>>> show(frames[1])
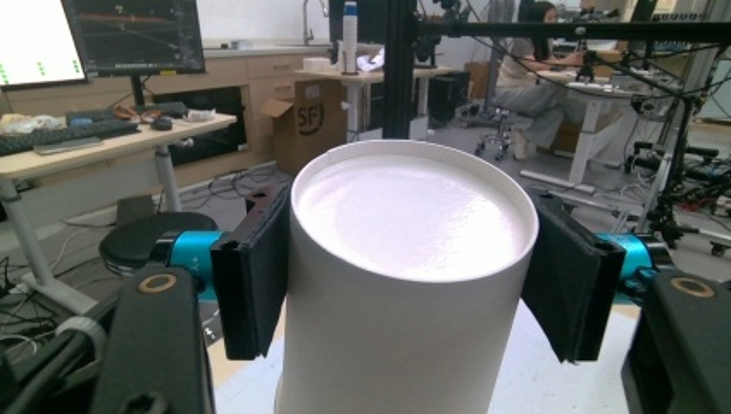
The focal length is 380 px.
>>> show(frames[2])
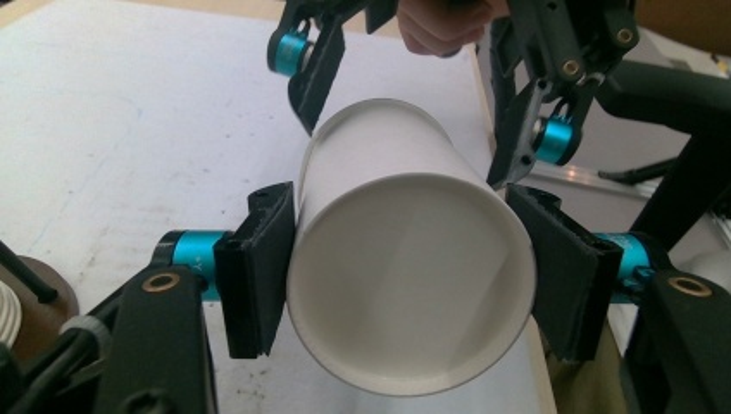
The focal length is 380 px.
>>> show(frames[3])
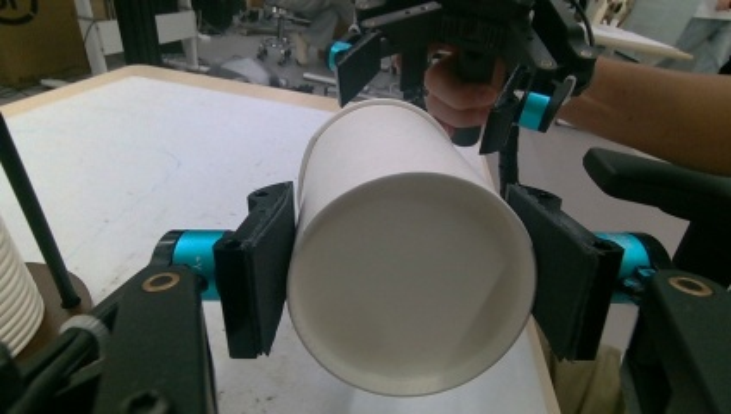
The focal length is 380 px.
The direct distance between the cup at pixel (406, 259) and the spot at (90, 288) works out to 0.22 m.
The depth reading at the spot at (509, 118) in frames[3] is 0.16 m.
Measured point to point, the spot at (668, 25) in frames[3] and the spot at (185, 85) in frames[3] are 5.11 m apart.
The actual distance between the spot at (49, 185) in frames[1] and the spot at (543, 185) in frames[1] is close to 2.72 m.
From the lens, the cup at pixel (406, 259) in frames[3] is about 0.08 m away.
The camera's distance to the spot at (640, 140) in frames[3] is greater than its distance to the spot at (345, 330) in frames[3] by 0.21 m.
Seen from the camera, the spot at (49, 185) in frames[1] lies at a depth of 1.43 m.
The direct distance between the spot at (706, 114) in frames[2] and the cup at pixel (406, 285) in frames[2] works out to 0.38 m.
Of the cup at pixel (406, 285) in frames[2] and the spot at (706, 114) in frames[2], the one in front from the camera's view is the cup at pixel (406, 285) in frames[2].
